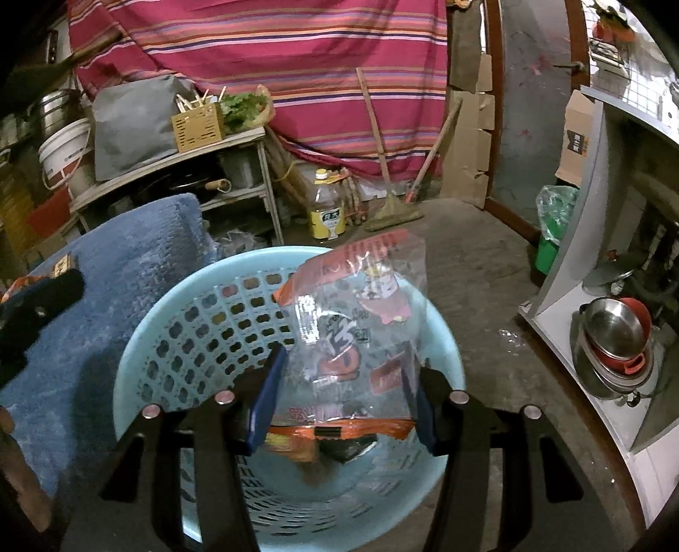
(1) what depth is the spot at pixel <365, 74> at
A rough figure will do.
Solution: About 96 centimetres.
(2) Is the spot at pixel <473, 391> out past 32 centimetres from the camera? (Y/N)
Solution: Y.
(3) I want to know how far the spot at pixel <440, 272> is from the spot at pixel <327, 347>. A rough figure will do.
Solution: About 95 centimetres.
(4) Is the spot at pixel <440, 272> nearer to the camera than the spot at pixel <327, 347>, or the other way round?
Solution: The spot at pixel <327, 347>.
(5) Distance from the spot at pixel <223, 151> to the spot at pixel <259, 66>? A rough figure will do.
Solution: About 45 centimetres.
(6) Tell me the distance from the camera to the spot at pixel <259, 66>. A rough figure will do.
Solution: About 78 centimetres.
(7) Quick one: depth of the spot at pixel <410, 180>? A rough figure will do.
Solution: About 133 centimetres.
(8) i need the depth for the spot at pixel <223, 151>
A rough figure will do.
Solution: About 76 centimetres.
